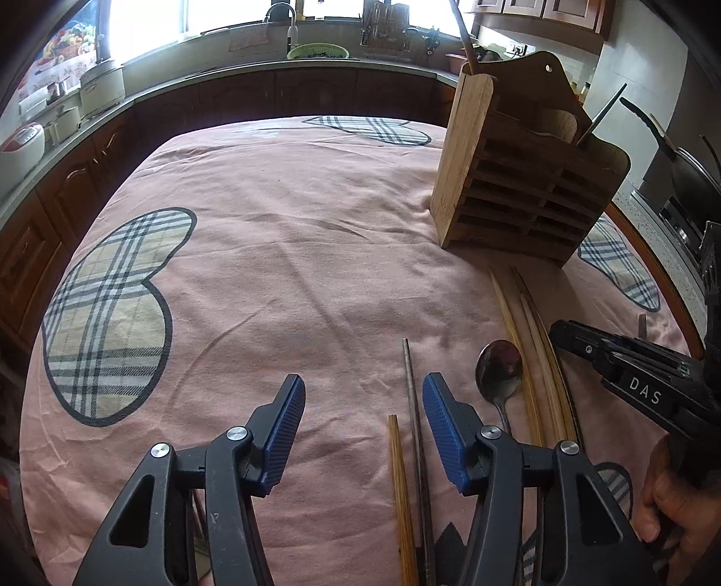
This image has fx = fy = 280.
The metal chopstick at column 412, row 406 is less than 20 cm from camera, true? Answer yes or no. yes
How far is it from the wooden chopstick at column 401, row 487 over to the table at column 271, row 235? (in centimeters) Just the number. 19.4
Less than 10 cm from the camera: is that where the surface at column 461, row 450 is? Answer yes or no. yes
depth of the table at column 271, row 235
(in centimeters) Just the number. 20.5
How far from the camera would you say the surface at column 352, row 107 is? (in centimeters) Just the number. 106.3
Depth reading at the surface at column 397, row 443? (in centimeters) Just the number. 12.9
